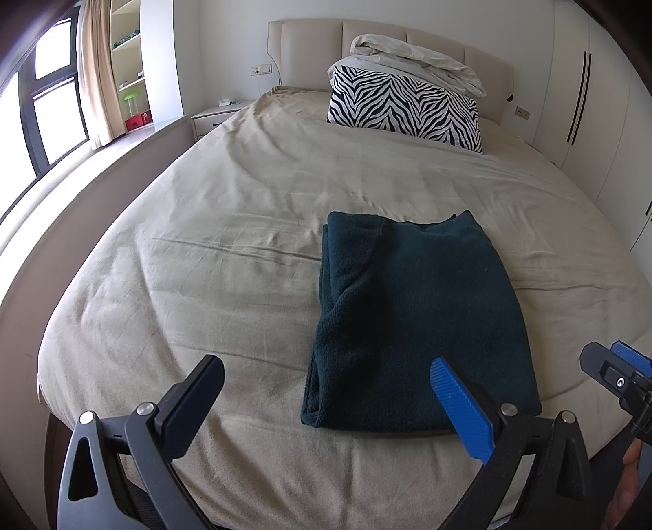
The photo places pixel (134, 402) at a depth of 17 cm.
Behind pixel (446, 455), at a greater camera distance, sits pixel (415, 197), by 26 cm.
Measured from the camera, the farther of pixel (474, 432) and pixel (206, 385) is pixel (206, 385).
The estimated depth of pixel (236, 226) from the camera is 33 cm.
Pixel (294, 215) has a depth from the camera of 36 cm.
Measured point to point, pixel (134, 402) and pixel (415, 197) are 51 cm apart.
